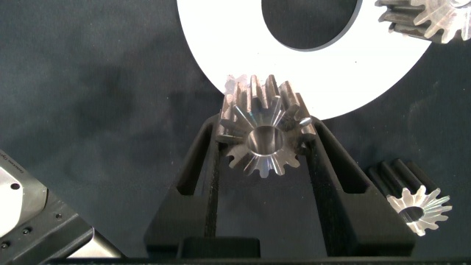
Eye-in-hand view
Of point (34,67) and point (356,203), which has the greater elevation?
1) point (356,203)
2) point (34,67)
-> 1
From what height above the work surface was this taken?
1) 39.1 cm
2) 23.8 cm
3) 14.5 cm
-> 3
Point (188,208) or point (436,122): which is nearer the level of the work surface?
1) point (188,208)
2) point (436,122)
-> 2
